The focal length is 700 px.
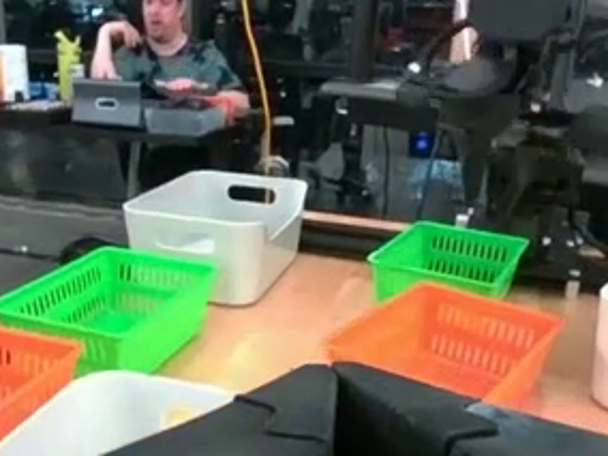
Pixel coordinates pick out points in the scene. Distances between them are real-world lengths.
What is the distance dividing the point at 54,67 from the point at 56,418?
77.01 inches

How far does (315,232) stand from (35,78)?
5.247 ft

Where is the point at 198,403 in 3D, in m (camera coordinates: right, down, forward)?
(-0.052, 0.086, 0.331)

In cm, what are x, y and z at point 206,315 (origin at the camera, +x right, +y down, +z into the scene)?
(-8.8, 7.9, 61.5)

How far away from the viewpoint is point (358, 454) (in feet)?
0.28

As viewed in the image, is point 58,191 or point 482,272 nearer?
point 482,272

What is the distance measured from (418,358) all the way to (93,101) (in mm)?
1536

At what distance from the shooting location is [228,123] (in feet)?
6.61

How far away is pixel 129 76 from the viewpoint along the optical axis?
1.98m

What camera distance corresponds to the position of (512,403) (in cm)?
45.5

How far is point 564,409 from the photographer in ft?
1.59

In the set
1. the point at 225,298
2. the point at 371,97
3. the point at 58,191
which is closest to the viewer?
the point at 225,298

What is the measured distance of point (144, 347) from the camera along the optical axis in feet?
1.56

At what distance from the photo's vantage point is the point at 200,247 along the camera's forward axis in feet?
2.01

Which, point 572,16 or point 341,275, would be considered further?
point 341,275

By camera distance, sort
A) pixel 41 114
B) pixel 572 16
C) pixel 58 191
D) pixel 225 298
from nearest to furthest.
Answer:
pixel 572 16
pixel 225 298
pixel 41 114
pixel 58 191

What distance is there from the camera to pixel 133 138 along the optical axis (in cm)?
182.4

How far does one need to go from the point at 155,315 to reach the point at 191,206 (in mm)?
287

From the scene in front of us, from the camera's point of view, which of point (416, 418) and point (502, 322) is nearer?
point (416, 418)

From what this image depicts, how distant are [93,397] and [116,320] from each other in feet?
0.86

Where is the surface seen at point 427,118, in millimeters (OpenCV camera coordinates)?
(196, -174, 1151)

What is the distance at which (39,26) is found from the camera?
2.91 metres

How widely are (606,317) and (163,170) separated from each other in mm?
1631
